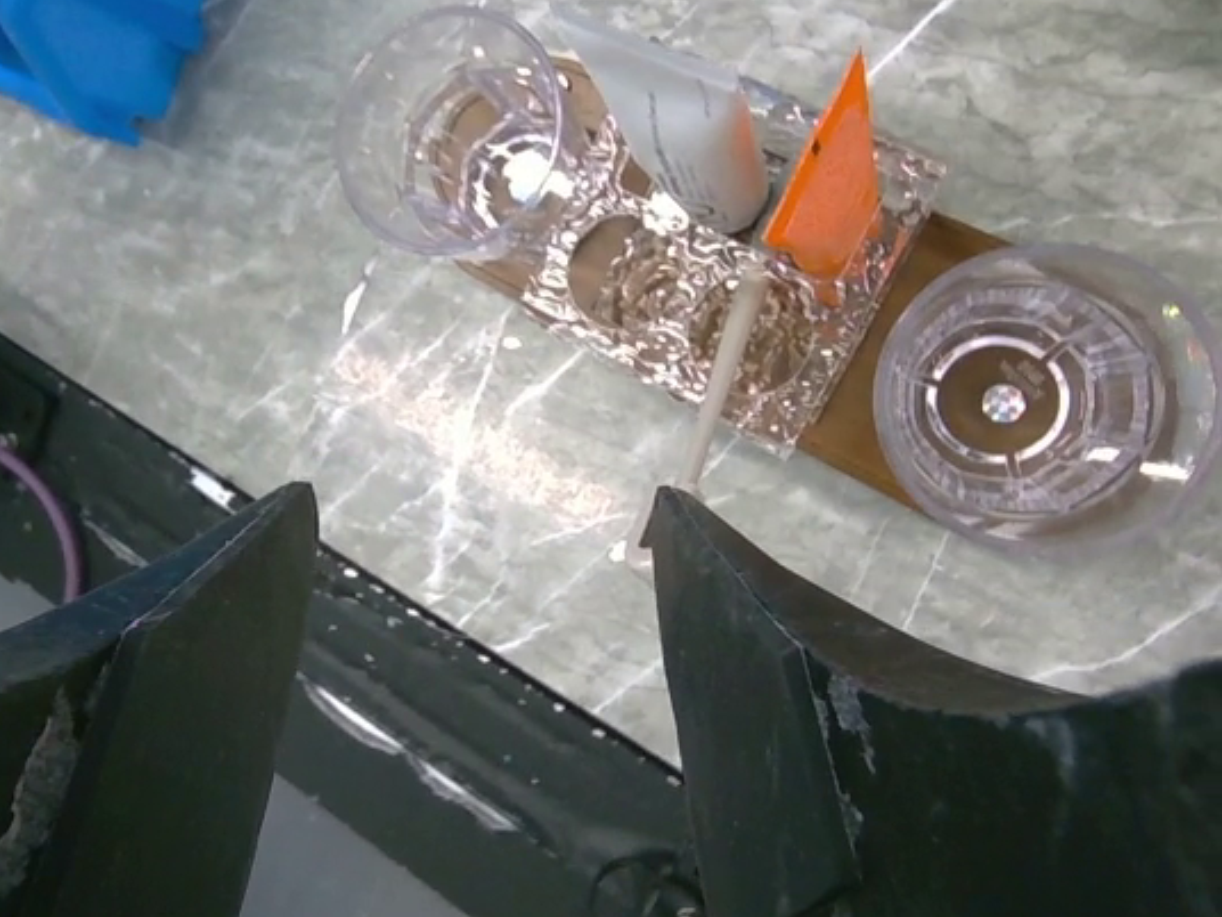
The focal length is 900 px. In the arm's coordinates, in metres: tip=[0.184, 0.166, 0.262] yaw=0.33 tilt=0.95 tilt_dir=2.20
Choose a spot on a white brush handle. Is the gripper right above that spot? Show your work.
White brush handle: pixel (723, 368)
Going straight down, the gripper lands at: (733, 448)
Offset right in the picture ≈ 0.015 m
Offset up in the picture ≈ 0.029 m
Picture right, in the arm's axes = (cos(yaw), sin(yaw)) = (cos(0.33), sin(0.33)) = (0.946, 0.324)
Picture up, in the arm's axes = (-sin(yaw), cos(yaw)) = (-0.324, 0.946)
Move = offset right × picture right + offset up × picture up = 0.015 × (0.946, 0.324) + 0.029 × (-0.324, 0.946) = (0.005, 0.032) m
New position = tip + move = (0.184, 0.166) + (0.005, 0.032) = (0.189, 0.198) m
Length of the move = √(0.005² + 0.032²) = 0.032 m
Lined up (within 0.02 m)? 0.032 ≥ 0.02, so no
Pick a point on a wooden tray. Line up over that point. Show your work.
Wooden tray: pixel (858, 443)
Going straight down, the gripper lands at: (733, 448)
Offset right in the picture ≈ 0.050 m
Offset up in the picture ≈ 0.004 m
Picture right, in the arm's axes = (cos(yaw), sin(yaw)) = (cos(0.33), sin(0.33)) = (0.946, 0.324)
Picture up, in the arm's axes = (-sin(yaw), cos(yaw)) = (-0.324, 0.946)
Move = offset right × picture right + offset up × picture up = 0.050 × (0.946, 0.324) + 0.004 × (-0.324, 0.946) = (0.046, 0.020) m
New position = tip + move = (0.184, 0.166) + (0.046, 0.020) = (0.230, 0.186) m
Length of the move = √(0.046² + 0.020²) = 0.050 m
Lined up to begin with (within 0.02 m)? 0.050 ≥ 0.02, so no
